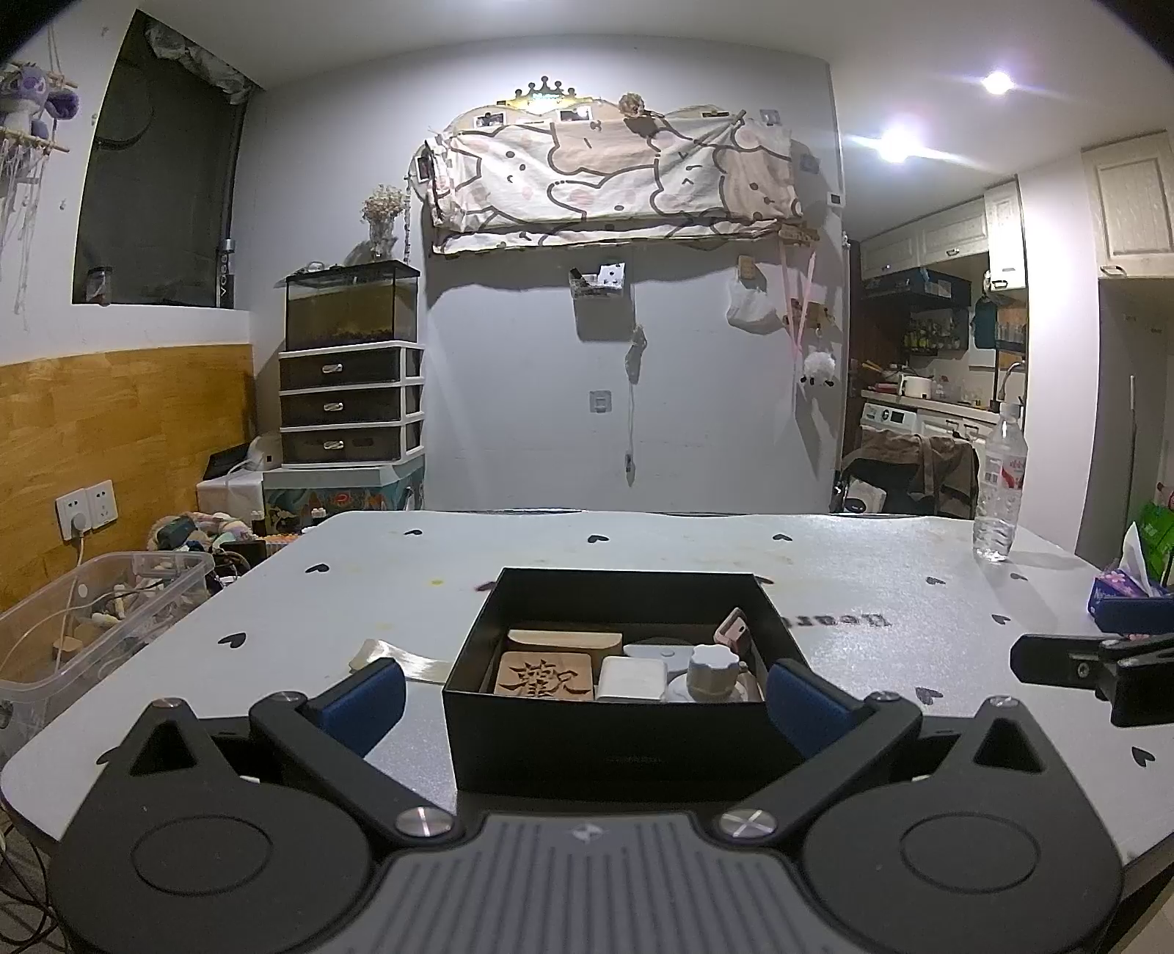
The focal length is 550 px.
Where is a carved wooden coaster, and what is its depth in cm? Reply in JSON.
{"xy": [523, 674], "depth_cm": 36.4}
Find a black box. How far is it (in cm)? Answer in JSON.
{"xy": [511, 746], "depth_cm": 26.5}
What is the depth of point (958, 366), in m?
2.663
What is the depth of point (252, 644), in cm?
41.5
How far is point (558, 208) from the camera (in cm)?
119.4
